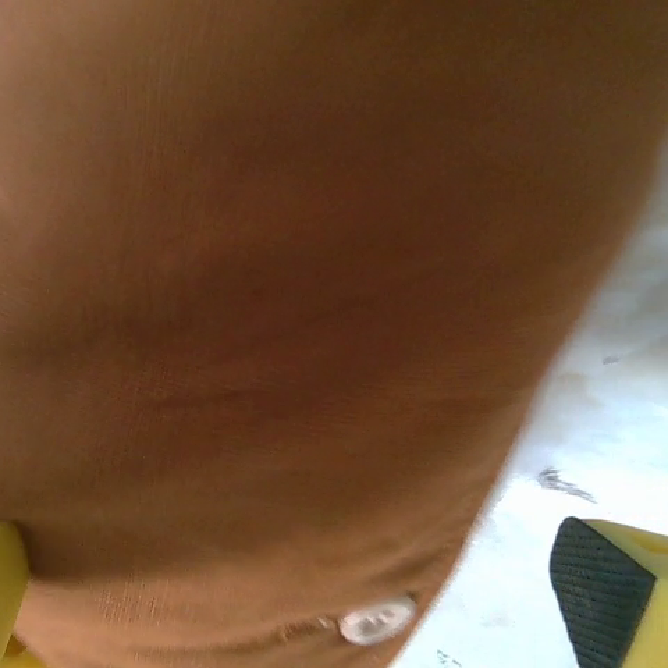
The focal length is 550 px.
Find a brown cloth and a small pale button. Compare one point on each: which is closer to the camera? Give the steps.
Brown cloth: at (279, 253), depth ≈ 8.3 cm
Small pale button: at (370, 625), depth ≈ 10.9 cm
Comparison: 8.3 < 10.9
Answer: brown cloth
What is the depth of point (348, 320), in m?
0.088
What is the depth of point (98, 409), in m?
0.088
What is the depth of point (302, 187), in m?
0.081
